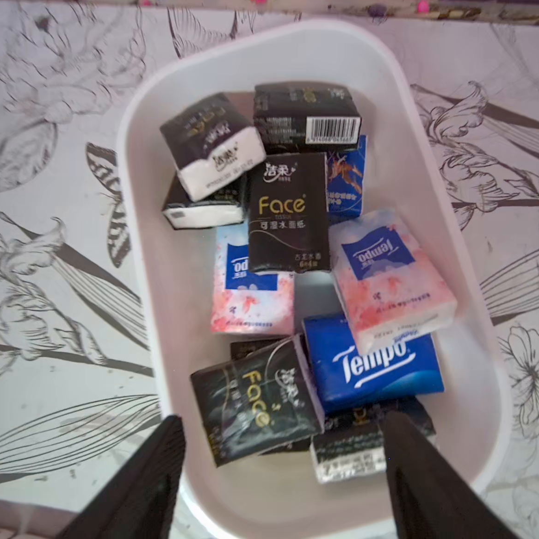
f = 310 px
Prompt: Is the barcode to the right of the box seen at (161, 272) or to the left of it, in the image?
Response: right

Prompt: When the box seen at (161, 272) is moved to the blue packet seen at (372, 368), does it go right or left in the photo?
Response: right

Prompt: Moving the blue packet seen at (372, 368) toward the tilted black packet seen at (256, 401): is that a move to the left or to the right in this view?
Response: left

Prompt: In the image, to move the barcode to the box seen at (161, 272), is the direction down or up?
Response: down

